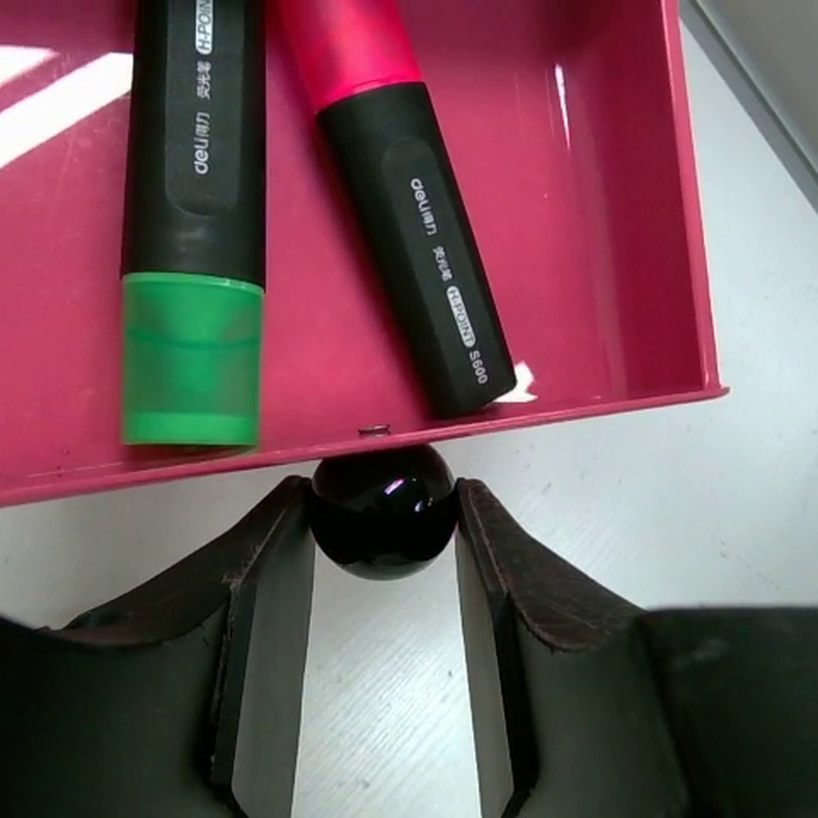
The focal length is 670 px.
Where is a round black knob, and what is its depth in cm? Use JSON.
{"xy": [384, 532], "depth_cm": 12.8}
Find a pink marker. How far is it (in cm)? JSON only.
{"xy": [411, 239], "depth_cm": 14.7}
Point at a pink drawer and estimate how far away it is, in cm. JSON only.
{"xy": [19, 394], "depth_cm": 13.3}
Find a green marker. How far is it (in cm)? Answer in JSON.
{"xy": [195, 258], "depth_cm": 12.1}
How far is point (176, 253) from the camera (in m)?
0.120
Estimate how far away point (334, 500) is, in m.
0.131
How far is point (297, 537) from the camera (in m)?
0.119
